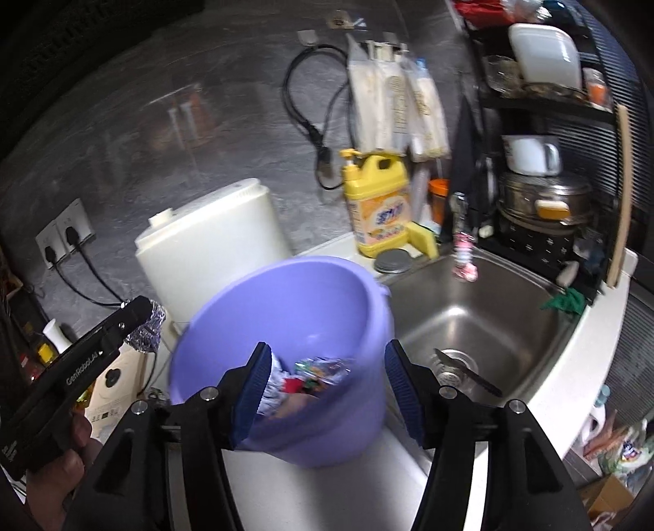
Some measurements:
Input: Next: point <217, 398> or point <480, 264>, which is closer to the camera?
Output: Point <217, 398>
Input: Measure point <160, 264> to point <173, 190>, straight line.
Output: 240 millimeters
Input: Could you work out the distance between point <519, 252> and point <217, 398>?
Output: 537 millimeters
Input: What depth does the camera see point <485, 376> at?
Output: 403 millimeters
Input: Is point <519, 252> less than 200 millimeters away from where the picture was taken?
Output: No
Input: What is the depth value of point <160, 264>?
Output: 241 millimeters
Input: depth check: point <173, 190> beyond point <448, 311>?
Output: No
